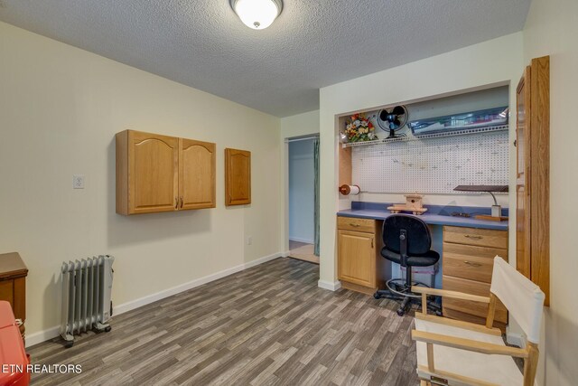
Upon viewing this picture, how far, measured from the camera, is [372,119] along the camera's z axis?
11.1 ft

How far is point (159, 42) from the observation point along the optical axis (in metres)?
2.18

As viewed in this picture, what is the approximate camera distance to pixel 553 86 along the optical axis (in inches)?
49.0

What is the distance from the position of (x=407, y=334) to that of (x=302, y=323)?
3.05 ft

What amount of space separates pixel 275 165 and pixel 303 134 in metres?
0.73

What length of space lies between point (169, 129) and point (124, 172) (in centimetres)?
81

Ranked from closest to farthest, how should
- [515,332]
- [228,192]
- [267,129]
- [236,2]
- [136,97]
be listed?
[236,2]
[515,332]
[136,97]
[228,192]
[267,129]

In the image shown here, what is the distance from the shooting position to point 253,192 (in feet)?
13.4

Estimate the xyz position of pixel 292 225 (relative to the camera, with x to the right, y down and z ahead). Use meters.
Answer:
(0.07, 0.77, 5.96)

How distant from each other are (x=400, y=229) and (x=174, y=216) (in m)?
2.54

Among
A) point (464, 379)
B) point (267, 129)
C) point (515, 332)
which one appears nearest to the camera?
point (464, 379)

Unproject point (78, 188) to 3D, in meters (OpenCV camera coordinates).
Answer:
(-1.93, -0.04, 2.31)

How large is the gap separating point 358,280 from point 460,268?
1.06 metres

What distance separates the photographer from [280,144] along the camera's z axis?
15.0 feet

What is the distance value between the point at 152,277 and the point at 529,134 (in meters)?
3.43

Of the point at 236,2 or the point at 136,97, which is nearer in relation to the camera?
the point at 236,2

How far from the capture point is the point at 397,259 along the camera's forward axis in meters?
2.57

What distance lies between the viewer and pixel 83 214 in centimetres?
234

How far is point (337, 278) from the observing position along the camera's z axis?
126 inches

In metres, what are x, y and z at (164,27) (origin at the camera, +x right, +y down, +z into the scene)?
(-0.97, -1.30, 1.98)

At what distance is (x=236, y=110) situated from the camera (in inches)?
148

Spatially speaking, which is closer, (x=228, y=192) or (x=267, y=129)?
(x=228, y=192)
